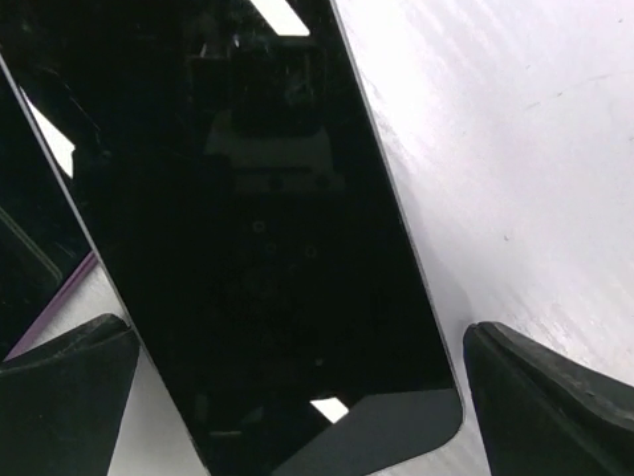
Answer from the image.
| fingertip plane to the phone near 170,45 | 0.037 meters |
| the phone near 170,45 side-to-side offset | 0.029 meters to the left |
